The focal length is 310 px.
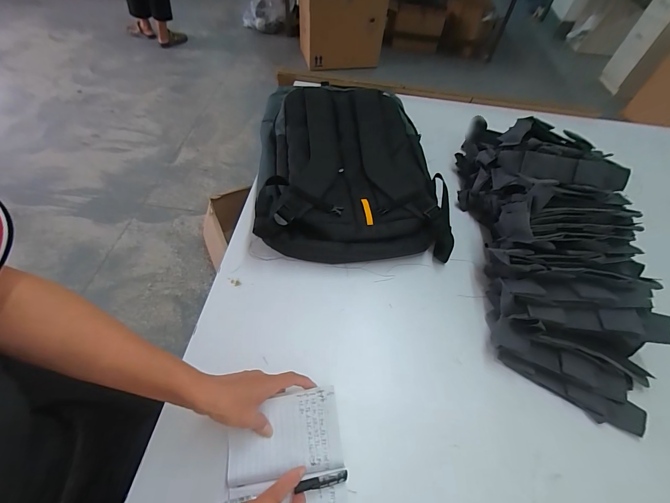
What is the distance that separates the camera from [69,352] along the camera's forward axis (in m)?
0.284

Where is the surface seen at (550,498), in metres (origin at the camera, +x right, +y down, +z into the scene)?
(0.271, 0.310, 0.396)

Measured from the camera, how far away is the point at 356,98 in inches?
29.51

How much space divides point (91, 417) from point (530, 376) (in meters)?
0.597

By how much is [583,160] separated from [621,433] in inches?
17.50

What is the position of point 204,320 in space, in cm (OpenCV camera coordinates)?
(-20.6, 10.9, 49.7)

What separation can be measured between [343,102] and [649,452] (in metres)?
0.808

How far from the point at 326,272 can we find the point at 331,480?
0.303 meters

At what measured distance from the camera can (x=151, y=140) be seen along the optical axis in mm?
2421

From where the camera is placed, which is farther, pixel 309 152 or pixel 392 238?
pixel 309 152

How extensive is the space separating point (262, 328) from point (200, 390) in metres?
0.182

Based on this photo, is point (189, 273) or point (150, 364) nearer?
point (150, 364)

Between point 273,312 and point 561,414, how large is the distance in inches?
17.74

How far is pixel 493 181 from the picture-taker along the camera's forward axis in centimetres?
61.4

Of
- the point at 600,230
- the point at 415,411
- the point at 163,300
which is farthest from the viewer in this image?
the point at 163,300

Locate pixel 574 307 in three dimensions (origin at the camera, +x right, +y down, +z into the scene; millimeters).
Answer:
(357, 84, 470)

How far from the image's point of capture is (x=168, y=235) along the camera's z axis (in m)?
1.698

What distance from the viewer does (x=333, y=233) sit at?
540 mm

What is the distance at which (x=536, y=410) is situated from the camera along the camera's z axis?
0.450m

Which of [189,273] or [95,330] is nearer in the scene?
[95,330]

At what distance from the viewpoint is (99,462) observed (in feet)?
1.277

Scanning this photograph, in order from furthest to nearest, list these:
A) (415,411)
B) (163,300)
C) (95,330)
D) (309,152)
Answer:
(163,300) → (309,152) → (415,411) → (95,330)

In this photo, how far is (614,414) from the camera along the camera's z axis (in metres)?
0.449
